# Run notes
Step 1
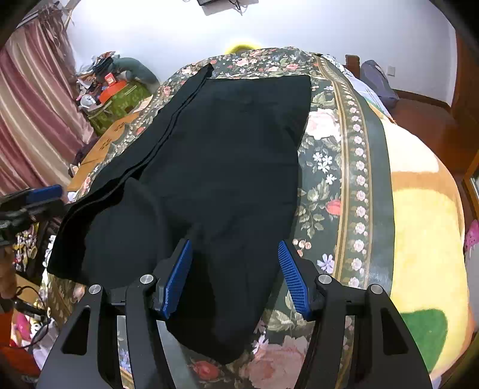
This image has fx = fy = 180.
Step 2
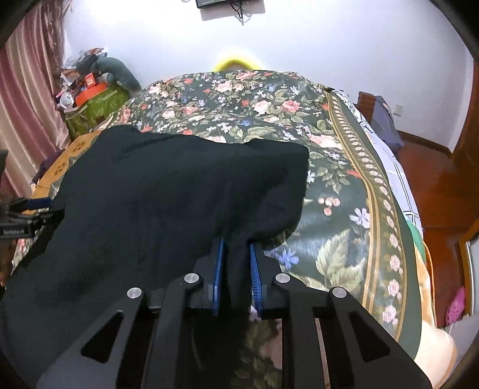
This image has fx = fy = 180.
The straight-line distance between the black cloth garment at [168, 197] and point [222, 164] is 0.048 m.
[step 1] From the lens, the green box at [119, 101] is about 1.202 m away.
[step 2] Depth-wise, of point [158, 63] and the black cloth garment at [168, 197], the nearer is the black cloth garment at [168, 197].
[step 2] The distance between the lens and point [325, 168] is 0.159 m.
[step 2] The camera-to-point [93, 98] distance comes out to 0.955 m.
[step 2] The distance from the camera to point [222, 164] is 0.141 m.
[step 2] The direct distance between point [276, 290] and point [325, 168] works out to 0.131 m.
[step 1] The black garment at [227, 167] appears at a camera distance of 0.179 m.
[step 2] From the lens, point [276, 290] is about 0.070 m away.
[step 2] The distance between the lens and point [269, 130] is 0.214 m.
